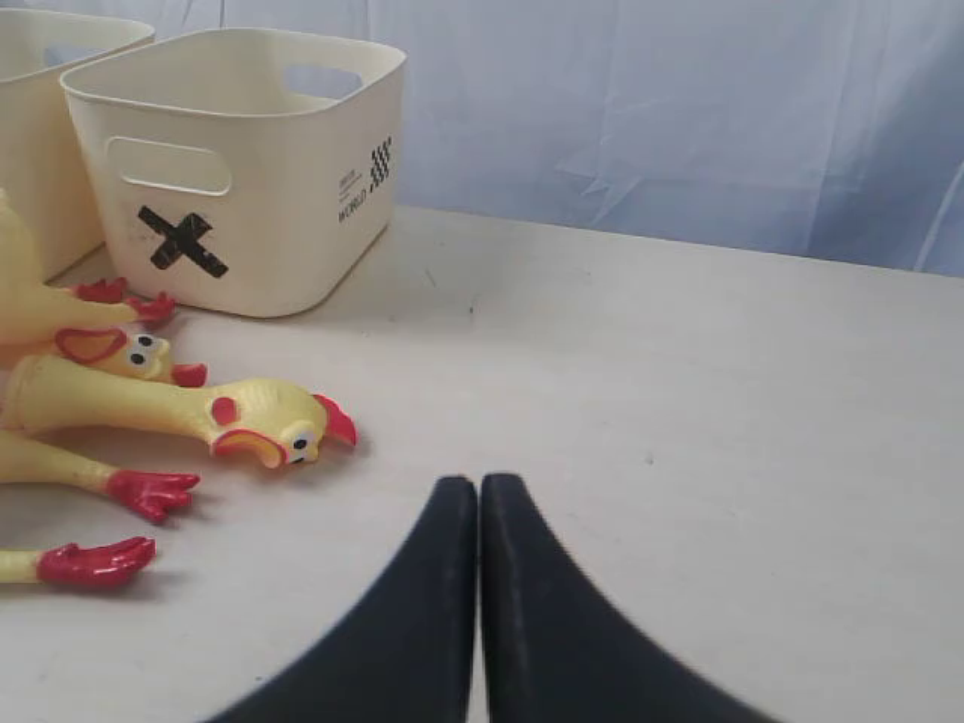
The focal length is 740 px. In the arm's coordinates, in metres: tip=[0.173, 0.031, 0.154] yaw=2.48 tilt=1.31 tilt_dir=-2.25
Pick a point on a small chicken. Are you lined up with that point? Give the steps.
Small chicken: pixel (109, 350)
Where the gripper would land, going straight down: below the picture
Gap right in the picture ≈ -0.178 m
Gap up in the picture ≈ 0.234 m
Picture right, in the arm's axes = (cos(yaw), sin(yaw)) = (cos(2.48), sin(2.48)) = (-0.789, 0.614)
Picture up, in the arm's axes = (-sin(yaw), cos(yaw)) = (-0.614, -0.789)
Move = gap right × picture right + gap up × picture up = -0.178 × (-0.789, 0.614) + 0.234 × (-0.614, -0.789) = (-0.003, -0.294) m
Goal = tip + move = (0.173, 0.031) + (-0.003, -0.294) = (0.170, -0.263) m
Length of the move = √((-0.003)² + (-0.294)²) = 0.294 m
Lined up (within 0.02 m)? 0.294 ≥ 0.02, so no
